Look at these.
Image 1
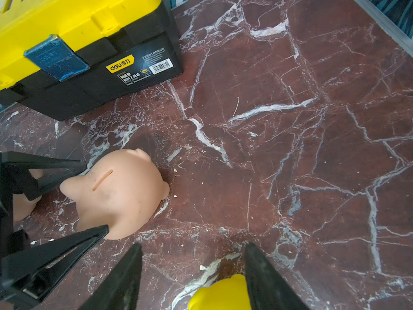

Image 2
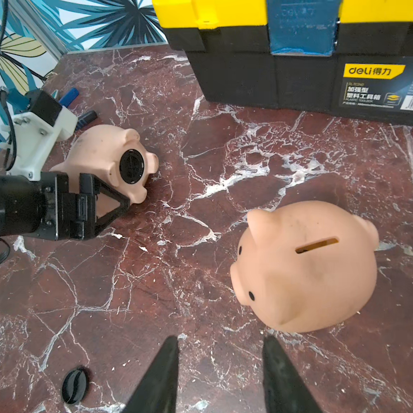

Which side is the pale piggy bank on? right
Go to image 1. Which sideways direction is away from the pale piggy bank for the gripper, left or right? right
